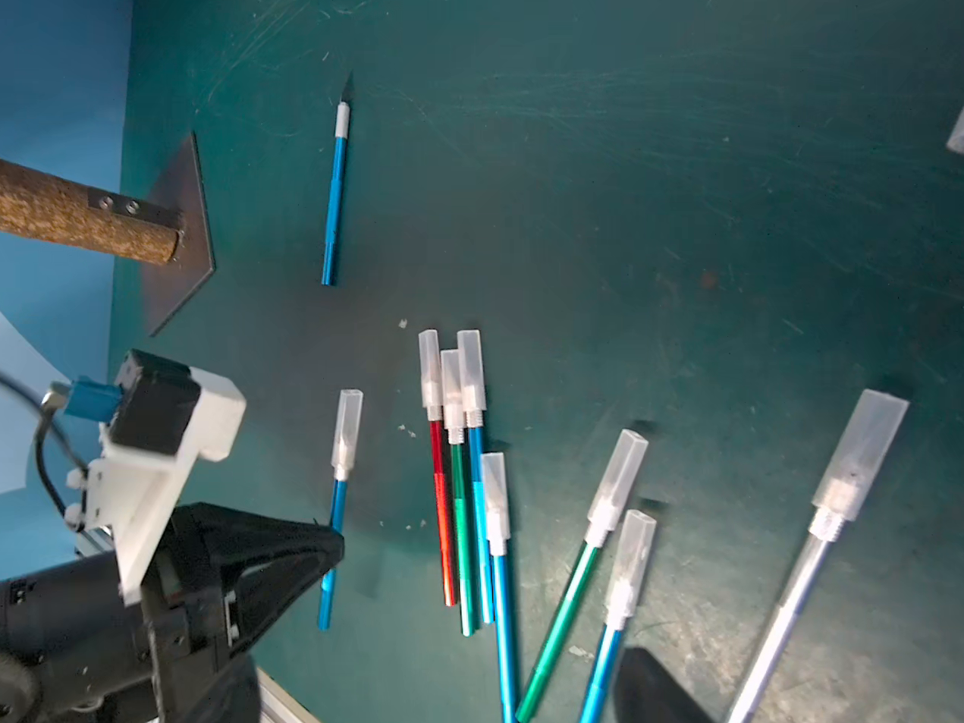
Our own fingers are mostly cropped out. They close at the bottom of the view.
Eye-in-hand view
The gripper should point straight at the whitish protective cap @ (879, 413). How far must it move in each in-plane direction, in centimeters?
14.8 cm to the right, then 0.9 cm up
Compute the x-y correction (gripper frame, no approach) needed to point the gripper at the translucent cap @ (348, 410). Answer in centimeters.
5.5 cm to the left, then 6.9 cm down
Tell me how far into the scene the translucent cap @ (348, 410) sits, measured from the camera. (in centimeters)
34.0 cm
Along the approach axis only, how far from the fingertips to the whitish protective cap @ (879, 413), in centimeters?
8.8 cm
